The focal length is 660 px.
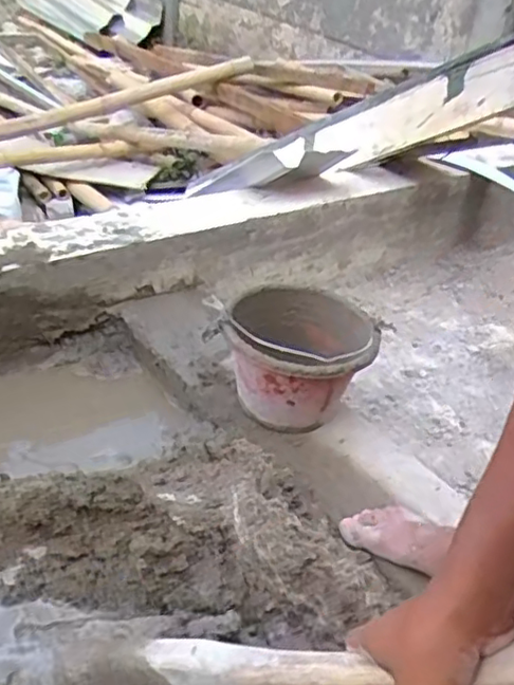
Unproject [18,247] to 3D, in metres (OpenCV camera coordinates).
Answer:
(-0.413, -0.164, 1.178)

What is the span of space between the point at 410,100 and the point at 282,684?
1489mm

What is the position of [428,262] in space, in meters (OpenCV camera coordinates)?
(0.499, -0.232, 1.897)

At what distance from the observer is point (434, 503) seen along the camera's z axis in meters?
0.95

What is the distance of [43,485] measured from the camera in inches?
33.46

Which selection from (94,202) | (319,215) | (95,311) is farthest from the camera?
(94,202)

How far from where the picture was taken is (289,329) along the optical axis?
1.14 m

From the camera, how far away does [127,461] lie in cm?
105.9

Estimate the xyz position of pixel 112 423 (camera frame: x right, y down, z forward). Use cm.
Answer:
(-25.5, 14.3, 118.4)

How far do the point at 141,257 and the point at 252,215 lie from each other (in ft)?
0.96

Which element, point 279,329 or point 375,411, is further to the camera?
point 375,411

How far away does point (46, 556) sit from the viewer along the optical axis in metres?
0.85

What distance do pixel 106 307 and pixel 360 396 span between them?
531 mm

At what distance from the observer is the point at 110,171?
2.72 meters

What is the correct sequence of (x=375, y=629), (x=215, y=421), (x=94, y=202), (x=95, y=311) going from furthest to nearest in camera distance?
1. (x=94, y=202)
2. (x=95, y=311)
3. (x=215, y=421)
4. (x=375, y=629)

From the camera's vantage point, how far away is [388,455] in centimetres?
105.5

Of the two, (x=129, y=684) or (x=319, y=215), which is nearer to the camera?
(x=129, y=684)

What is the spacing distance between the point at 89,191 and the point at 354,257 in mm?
1360

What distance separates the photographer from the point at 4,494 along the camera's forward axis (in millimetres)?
844

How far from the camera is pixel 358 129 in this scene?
1732mm

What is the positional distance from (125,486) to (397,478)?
0.41 meters

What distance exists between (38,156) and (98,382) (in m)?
1.66

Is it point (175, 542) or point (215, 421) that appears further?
point (215, 421)
